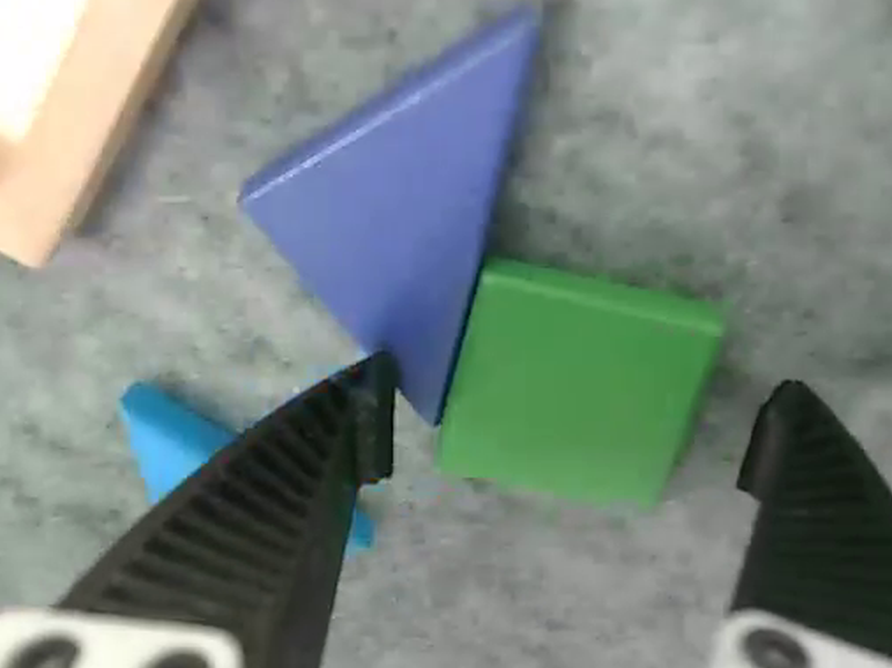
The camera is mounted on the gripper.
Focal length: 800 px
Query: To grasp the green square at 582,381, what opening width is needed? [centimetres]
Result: It measures about 3.4 centimetres.
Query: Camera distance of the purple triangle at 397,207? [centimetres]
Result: I'd say 10.3 centimetres.
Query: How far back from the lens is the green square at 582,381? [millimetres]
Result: 111 millimetres.
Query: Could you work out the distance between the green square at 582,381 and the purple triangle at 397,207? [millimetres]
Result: I'd say 35 millimetres.
